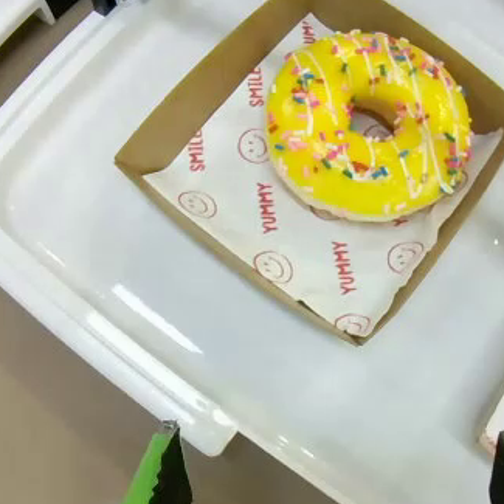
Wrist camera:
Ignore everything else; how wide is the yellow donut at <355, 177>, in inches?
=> 3.5 in
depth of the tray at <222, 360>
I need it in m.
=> 0.242 m
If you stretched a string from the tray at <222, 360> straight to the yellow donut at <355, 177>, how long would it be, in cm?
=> 9.7 cm
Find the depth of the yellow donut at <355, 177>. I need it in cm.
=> 22.9 cm
